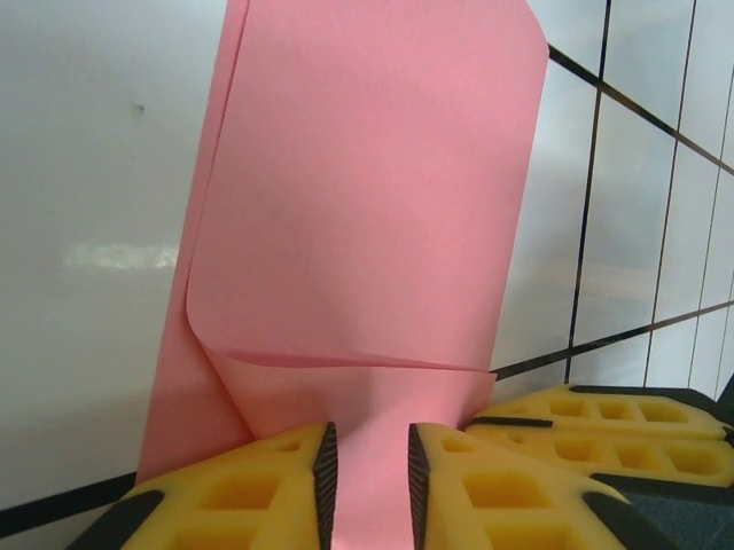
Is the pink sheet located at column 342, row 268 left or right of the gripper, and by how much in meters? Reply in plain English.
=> I need to move sideways to line up with the pink sheet, and the move is 0.006 meters left.
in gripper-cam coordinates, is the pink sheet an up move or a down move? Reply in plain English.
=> Per the wrist feed, pointing the jaws at the pink sheet needs a move up.
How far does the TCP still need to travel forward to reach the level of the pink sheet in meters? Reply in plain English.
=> Only counting the approach direction, the pink sheet is forward of the fingertip plane by 0.017 meters.
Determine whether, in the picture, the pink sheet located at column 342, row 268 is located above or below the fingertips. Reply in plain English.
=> The pink sheet located at column 342, row 268 appears above the fingertips in the picture.
